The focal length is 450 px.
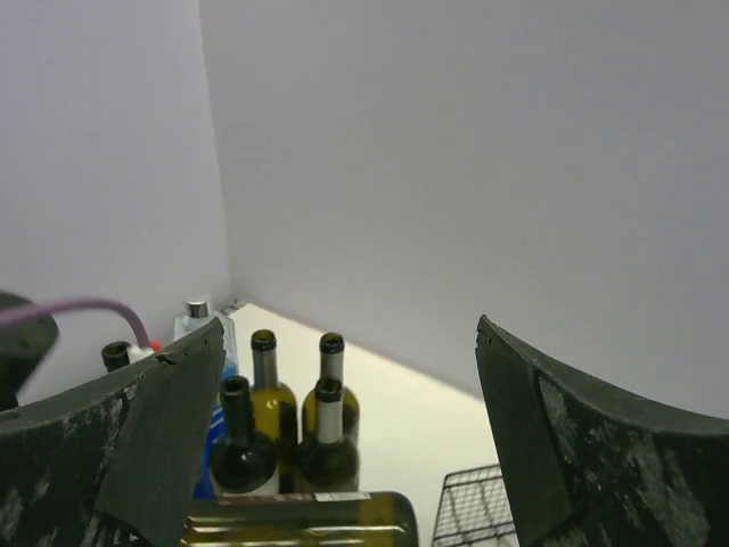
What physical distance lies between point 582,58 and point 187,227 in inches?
30.93

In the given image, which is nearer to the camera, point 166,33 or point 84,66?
point 84,66

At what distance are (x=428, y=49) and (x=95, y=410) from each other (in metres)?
0.69

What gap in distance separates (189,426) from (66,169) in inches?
30.08

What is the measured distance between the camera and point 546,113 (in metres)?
0.60

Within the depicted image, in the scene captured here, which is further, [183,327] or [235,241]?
[235,241]

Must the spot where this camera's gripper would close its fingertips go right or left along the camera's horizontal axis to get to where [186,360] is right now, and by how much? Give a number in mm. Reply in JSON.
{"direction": "left", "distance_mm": 42}

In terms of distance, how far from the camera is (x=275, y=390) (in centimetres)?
53.5

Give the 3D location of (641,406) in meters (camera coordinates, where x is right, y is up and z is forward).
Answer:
(0.048, -0.023, 0.078)

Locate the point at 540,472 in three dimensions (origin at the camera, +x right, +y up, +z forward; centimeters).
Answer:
(3.6, -4.1, 9.3)

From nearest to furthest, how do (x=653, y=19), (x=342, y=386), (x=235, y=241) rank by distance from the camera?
(x=342, y=386) < (x=653, y=19) < (x=235, y=241)

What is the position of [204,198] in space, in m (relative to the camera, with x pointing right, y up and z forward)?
(-0.356, 0.168, 0.972)

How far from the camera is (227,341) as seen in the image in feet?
1.81

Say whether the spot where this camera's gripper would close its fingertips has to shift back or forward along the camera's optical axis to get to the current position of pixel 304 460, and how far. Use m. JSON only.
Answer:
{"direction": "forward", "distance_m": 0.324}

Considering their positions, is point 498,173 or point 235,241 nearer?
point 498,173

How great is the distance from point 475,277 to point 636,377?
28.8 cm

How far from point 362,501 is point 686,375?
0.54 metres

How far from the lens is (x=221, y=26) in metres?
0.83

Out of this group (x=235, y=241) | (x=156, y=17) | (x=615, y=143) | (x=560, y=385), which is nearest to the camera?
(x=560, y=385)

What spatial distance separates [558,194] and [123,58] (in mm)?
731

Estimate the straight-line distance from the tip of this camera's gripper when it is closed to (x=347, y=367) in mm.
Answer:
785

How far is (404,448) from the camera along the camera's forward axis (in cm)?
74.2

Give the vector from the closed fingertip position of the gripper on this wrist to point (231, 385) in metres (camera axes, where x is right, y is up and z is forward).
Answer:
(-0.129, -0.090, 0.295)

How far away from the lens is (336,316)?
0.98 meters

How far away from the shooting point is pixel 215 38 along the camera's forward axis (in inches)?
33.34

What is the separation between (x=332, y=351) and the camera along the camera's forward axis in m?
0.50

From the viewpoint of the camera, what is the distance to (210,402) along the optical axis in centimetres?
13.5
